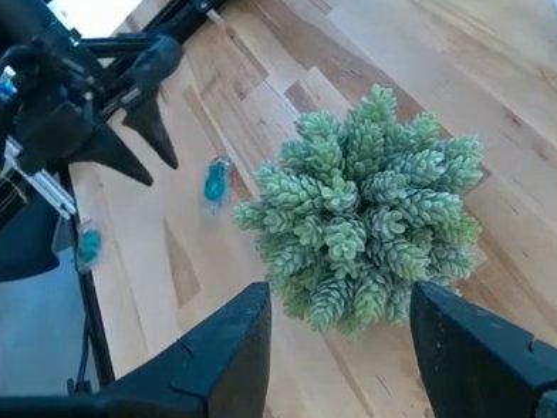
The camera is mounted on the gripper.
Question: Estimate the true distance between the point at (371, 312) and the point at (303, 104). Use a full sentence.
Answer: The Euclidean distance from the point at (371, 312) to the point at (303, 104) measures 284 mm.

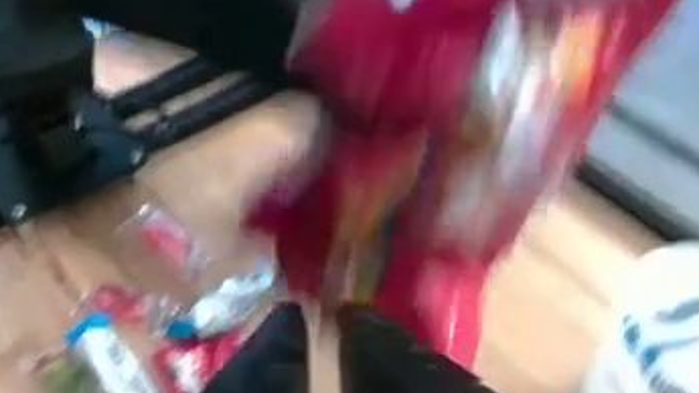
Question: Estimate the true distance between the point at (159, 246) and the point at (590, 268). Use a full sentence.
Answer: The Euclidean distance from the point at (159, 246) to the point at (590, 268) measures 346 mm.

